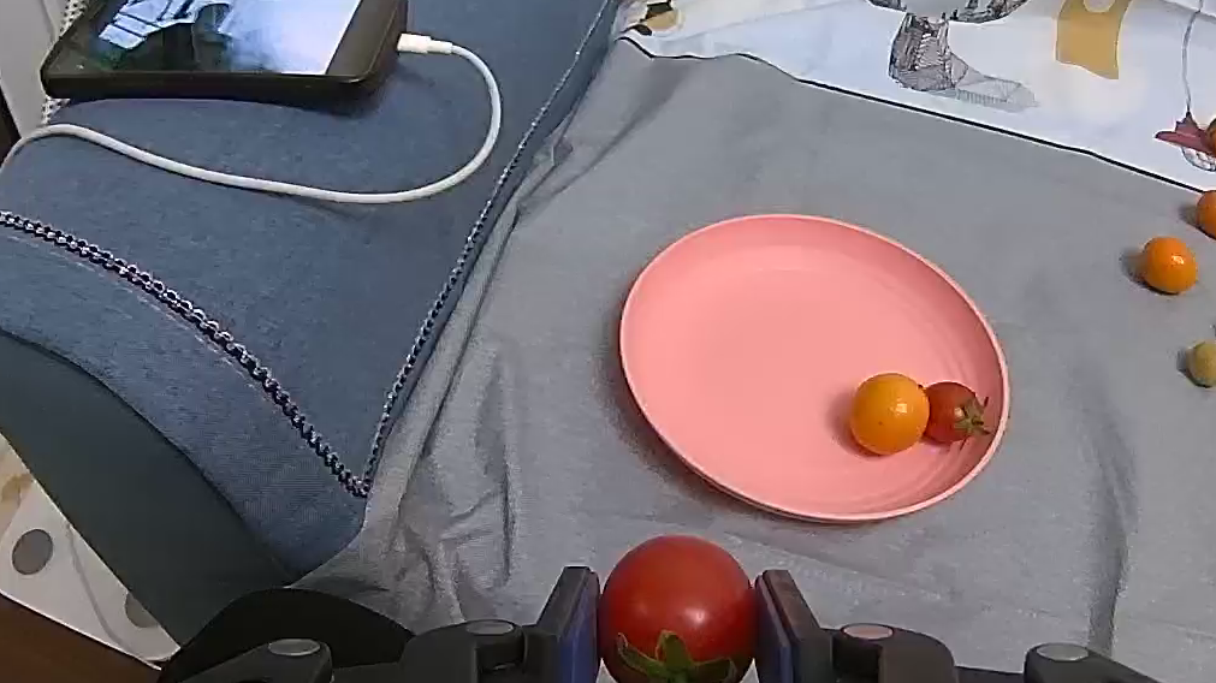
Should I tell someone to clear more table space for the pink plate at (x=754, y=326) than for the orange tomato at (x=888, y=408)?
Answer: yes
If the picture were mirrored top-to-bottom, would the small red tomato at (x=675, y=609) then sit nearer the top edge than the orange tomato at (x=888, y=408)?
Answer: yes
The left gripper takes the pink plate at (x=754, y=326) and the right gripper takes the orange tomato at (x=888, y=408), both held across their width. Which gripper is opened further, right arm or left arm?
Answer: left arm
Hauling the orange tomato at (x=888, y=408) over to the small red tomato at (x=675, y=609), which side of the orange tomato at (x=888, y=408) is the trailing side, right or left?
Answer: right
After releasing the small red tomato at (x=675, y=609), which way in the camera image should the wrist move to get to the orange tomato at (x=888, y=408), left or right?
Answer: right
